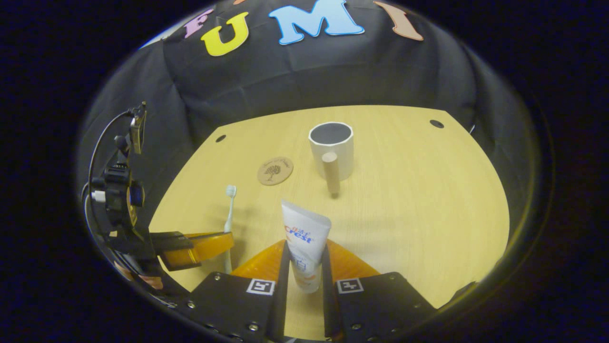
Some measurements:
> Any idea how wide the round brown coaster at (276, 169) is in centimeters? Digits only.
9.1
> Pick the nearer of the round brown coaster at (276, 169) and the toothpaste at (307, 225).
toothpaste
